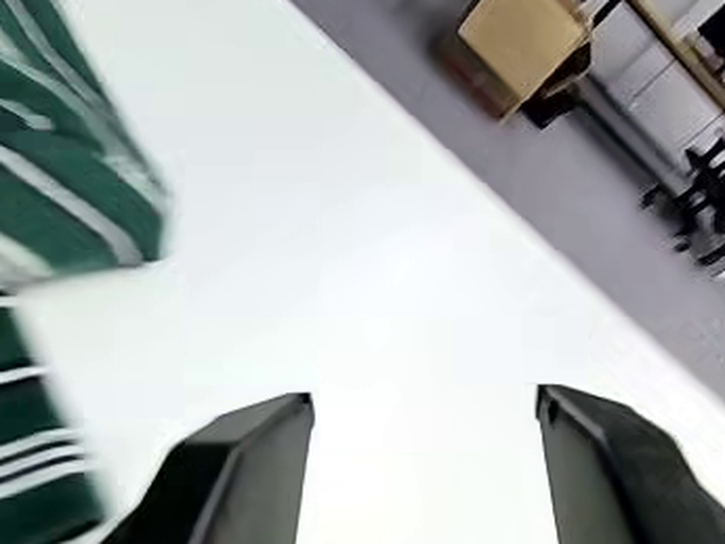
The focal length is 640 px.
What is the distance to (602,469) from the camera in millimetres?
67

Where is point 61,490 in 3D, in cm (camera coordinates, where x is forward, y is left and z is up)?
(14.7, 6.5, -4.8)

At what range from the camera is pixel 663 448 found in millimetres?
67

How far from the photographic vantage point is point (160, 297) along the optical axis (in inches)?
8.21

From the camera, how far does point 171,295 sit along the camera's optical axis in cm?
21.2

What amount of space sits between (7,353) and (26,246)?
3.2 centimetres

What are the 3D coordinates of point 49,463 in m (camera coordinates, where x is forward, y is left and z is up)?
(0.149, 0.069, -0.043)

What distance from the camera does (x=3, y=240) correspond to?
0.175m

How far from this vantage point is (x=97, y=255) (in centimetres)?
19.7

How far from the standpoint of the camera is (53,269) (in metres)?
0.183

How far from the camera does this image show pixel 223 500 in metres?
0.068

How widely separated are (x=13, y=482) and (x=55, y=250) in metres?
0.067

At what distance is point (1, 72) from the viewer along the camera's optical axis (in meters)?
0.223

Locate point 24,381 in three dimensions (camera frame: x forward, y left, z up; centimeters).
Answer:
(15.8, 7.7, -2.6)
